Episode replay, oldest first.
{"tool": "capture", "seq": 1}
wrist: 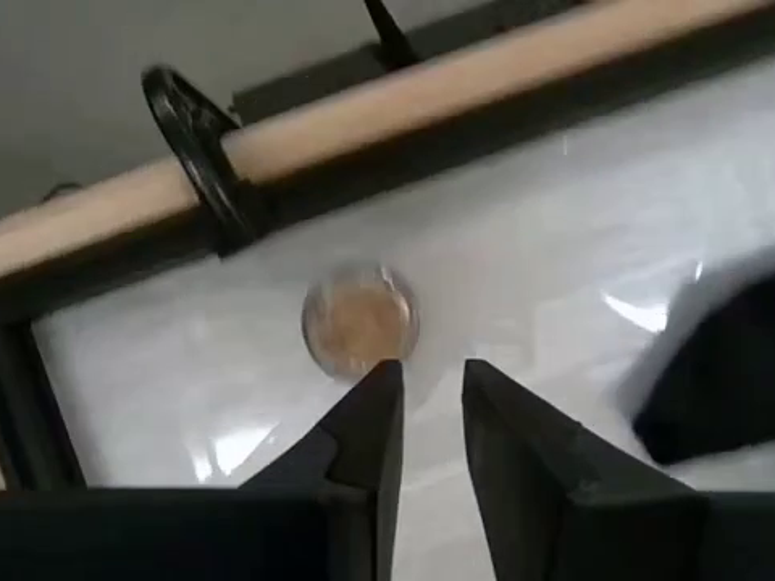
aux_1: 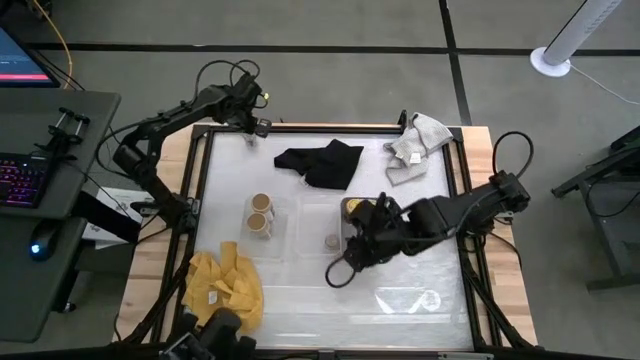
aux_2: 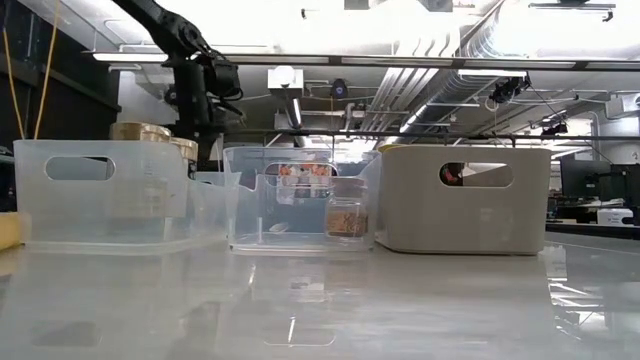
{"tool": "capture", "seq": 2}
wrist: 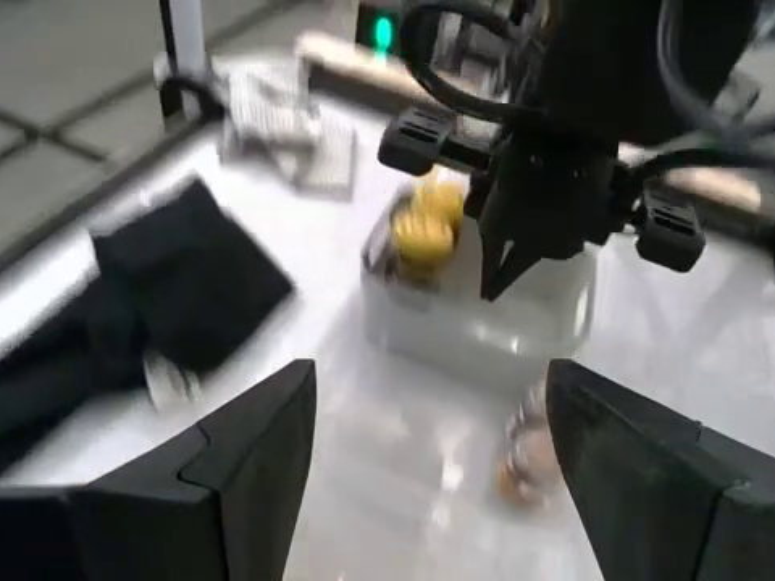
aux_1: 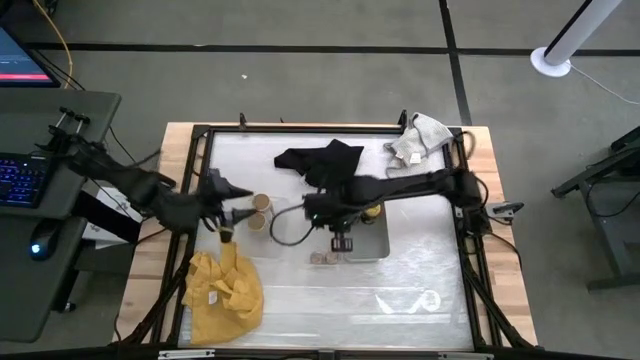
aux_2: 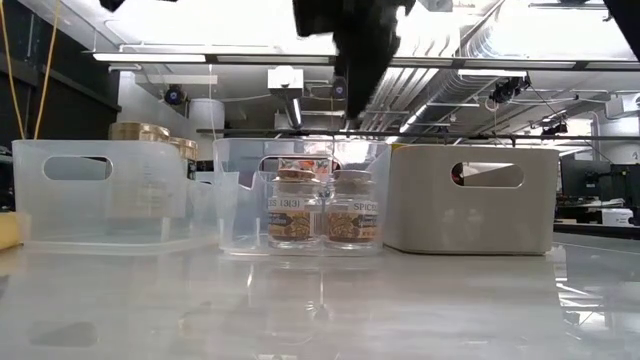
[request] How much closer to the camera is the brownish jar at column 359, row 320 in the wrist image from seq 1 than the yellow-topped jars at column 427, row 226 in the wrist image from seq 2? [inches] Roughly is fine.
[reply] 10 in
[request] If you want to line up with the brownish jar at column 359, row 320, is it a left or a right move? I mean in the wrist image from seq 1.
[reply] Left
